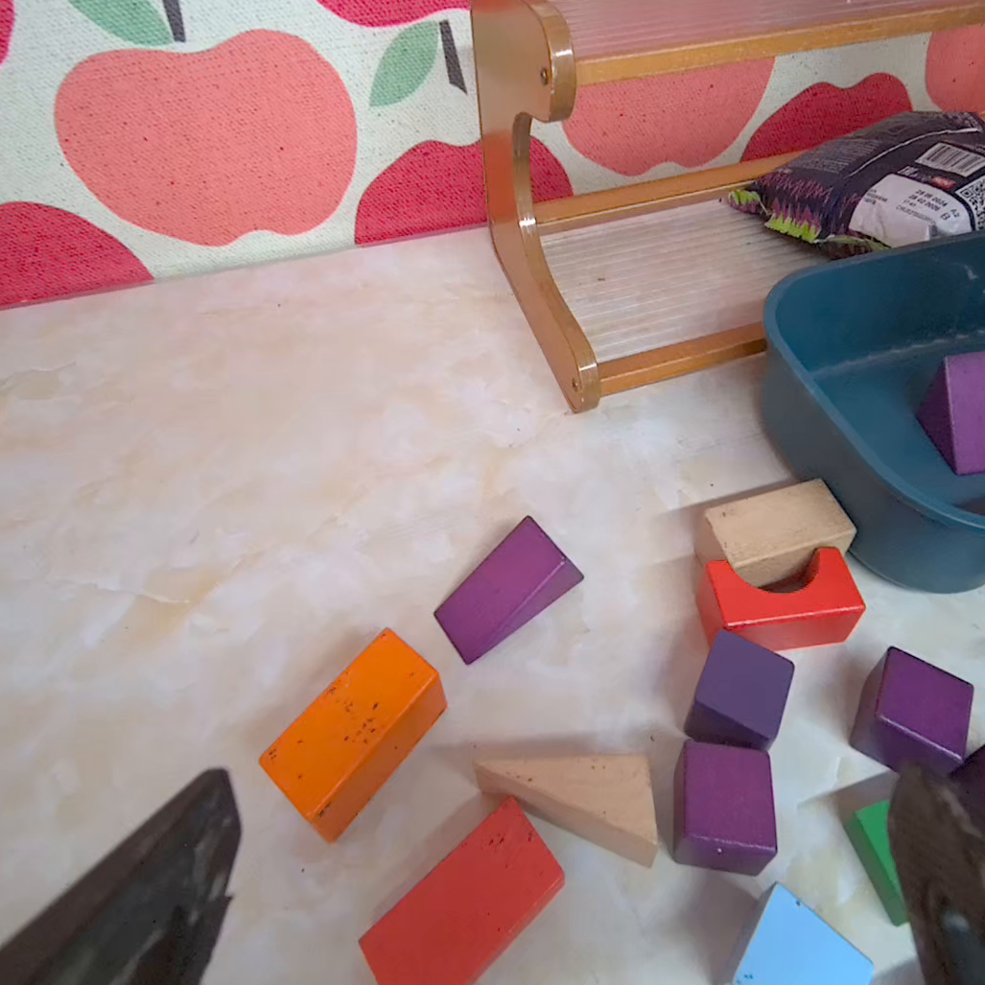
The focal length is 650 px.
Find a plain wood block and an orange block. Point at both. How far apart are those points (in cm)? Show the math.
Plain wood block: at (589, 791), depth ≈ 21.1 cm
Orange block: at (340, 751), depth ≈ 22.0 cm
Gap across the image ≈ 8.5 cm
Depth gap = 22.0 − 21.1 = 0.9 cm
Total distance = √(gap across the image² + depth gap²) = √(8.5² + 0.9²) = 8.5 cm
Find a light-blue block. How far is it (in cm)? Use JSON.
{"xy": [800, 972], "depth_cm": 18.0}
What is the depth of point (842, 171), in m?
0.43
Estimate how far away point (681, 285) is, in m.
0.44
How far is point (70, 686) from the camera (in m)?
0.27
